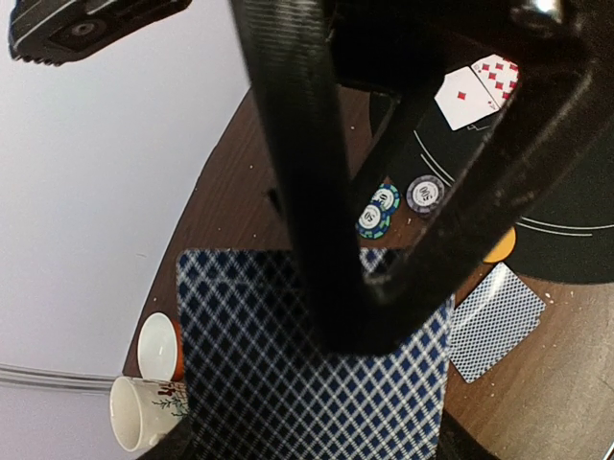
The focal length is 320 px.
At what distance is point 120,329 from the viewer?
564 millimetres

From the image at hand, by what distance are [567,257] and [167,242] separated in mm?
631

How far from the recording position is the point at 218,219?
1.667ft

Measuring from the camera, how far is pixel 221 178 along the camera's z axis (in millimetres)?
540

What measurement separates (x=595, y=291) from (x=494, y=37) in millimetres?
290

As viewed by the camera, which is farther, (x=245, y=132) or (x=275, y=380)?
(x=245, y=132)

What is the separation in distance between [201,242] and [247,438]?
489 mm

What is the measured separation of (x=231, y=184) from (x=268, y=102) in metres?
0.505

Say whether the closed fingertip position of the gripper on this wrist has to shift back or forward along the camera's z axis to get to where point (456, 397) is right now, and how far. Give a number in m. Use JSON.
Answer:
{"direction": "forward", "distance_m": 0.159}

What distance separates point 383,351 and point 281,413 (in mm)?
26

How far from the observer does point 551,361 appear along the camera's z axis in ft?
0.708

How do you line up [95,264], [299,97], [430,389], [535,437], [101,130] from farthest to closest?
1. [95,264]
2. [101,130]
3. [535,437]
4. [430,389]
5. [299,97]

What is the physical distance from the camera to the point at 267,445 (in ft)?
0.203

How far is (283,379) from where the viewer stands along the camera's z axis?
0.061m

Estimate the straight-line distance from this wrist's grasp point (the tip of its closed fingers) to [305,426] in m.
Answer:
0.035

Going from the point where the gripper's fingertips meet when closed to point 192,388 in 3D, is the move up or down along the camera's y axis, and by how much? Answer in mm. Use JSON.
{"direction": "up", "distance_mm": 20}

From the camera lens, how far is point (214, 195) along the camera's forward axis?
53.7cm

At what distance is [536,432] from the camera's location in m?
0.202

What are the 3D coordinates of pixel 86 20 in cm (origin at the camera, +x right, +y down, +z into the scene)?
(-6.5, -6.2, 6.1)

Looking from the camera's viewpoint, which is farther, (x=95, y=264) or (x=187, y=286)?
(x=95, y=264)

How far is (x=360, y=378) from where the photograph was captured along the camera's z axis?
0.200 ft

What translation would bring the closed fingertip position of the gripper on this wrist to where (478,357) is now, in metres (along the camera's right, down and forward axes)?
(0.145, 0.055, 0.159)

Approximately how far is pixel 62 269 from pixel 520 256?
0.662 metres

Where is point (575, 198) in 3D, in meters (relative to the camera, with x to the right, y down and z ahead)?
(0.246, -0.038, 0.237)

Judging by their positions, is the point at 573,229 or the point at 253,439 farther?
the point at 573,229

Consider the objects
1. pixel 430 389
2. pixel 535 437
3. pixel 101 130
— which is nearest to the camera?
pixel 430 389

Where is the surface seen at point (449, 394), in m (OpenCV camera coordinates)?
(0.123, 0.143, 0.257)
